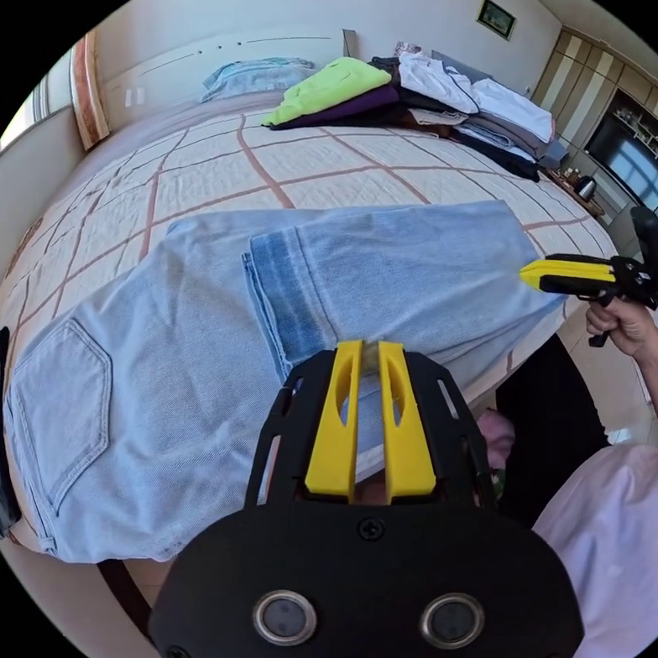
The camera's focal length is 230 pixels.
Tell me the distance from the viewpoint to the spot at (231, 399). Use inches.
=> Somewhere near 6.5 in.
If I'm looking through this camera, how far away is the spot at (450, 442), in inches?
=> The spot at (450, 442) sits about 2.6 in away.
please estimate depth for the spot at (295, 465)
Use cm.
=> Looks like 6.6 cm.
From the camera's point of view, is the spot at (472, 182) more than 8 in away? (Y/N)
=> Y.
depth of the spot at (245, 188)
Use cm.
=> Somewhere near 34.5 cm.
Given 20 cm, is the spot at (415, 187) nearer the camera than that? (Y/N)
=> N.
